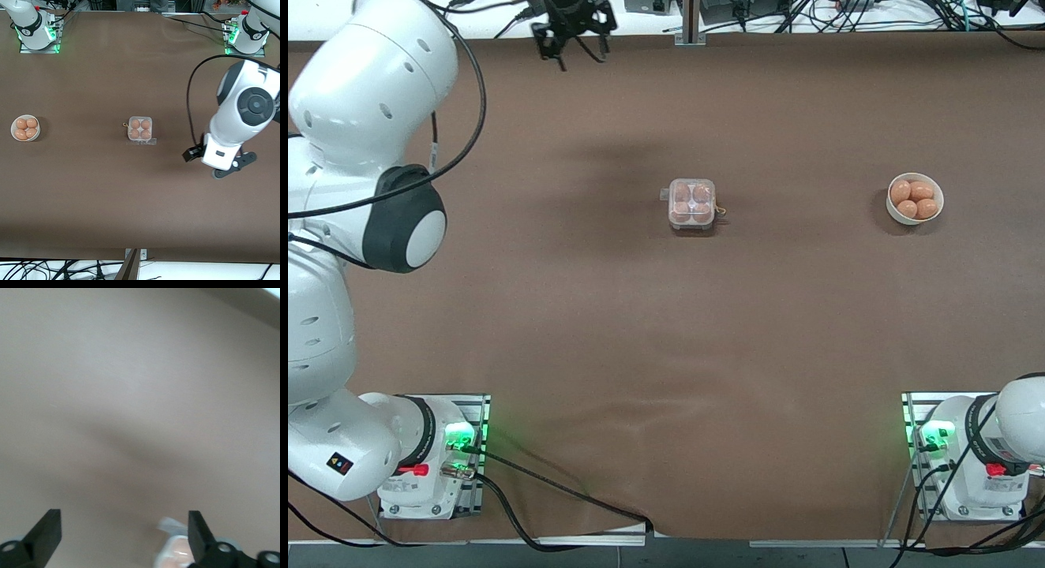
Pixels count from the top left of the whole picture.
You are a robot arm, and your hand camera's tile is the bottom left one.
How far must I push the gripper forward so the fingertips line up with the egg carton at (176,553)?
about 24.9 centimeters
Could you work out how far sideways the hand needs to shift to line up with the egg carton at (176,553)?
right 7.9 centimeters
